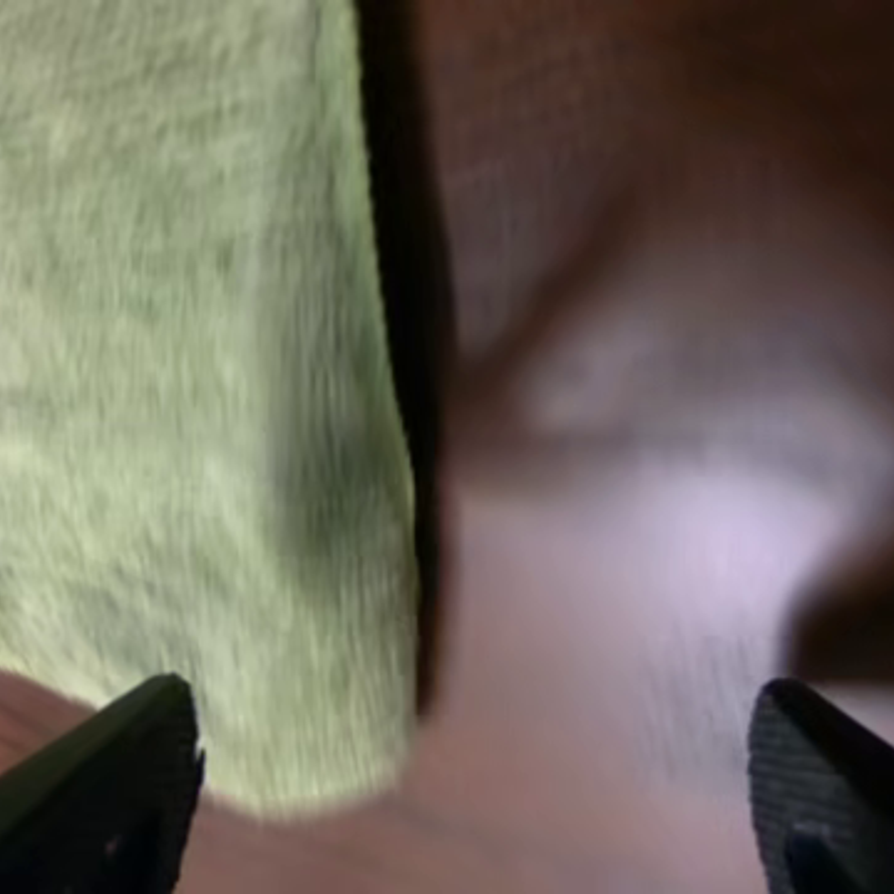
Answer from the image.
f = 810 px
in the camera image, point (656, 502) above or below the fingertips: above
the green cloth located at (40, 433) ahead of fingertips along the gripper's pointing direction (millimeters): 71
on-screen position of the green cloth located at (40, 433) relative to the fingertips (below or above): above
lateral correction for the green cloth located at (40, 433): left
